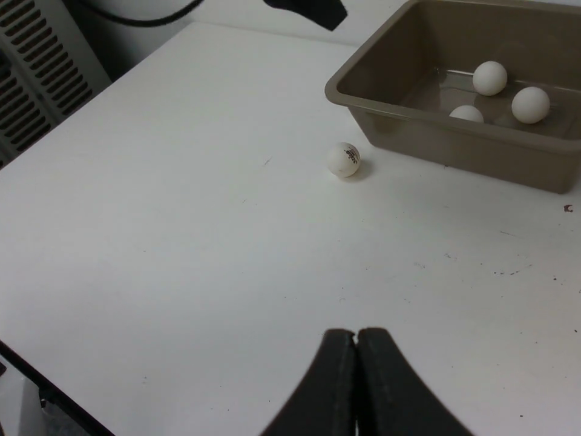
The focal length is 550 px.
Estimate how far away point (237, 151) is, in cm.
73.1
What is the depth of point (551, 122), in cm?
62.5
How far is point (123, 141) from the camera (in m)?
0.809
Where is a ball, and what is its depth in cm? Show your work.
Position in the image: (531, 103)
Edges: (518, 92), (543, 118)
Span in the image = √((543 - 518)² + (118 - 92)²) = 36 px
Physical span ≈ 4.0 cm
Distance from the camera = focal length · physical span / span in the image = 550 · 4.0 / 36 = 61.1 cm
